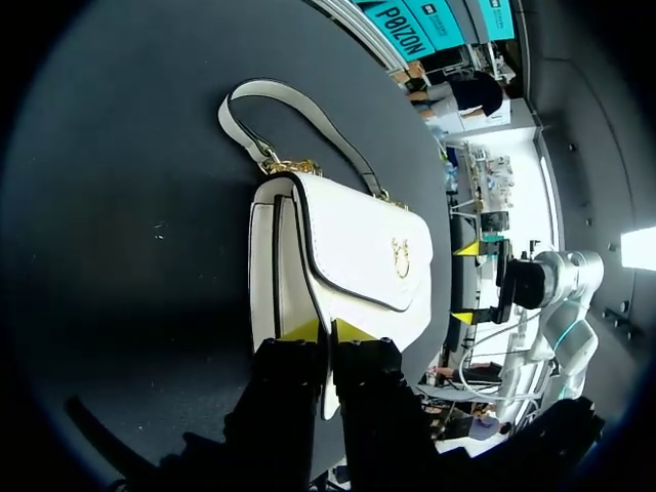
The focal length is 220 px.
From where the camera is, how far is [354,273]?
0.387 ft

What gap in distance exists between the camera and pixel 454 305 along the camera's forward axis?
90.8 cm

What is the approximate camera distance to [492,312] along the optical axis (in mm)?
264

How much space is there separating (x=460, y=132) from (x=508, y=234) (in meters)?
2.208

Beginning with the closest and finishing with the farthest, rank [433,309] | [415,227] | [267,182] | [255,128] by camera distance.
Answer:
[267,182] → [255,128] → [415,227] → [433,309]

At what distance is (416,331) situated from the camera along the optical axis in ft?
0.658

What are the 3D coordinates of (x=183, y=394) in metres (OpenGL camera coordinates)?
(-0.089, -0.093, -0.088)

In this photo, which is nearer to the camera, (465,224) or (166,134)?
(166,134)

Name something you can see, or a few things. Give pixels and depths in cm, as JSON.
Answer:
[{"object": "strap", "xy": [297, 103], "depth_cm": 16.8}, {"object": "clasp", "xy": [400, 255], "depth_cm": 16.2}, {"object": "bag", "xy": [358, 247], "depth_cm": 12.4}]

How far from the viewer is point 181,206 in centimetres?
10.4

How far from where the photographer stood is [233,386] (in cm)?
11.4

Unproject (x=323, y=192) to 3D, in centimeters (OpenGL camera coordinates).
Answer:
(-0.2, 2.8, -11.3)

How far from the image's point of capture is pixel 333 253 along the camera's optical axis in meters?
0.109

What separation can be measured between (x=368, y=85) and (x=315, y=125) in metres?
0.210

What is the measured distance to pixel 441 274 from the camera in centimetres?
50.1

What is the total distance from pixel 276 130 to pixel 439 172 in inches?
24.42

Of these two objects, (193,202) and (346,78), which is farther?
(346,78)

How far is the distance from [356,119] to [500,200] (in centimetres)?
469.5
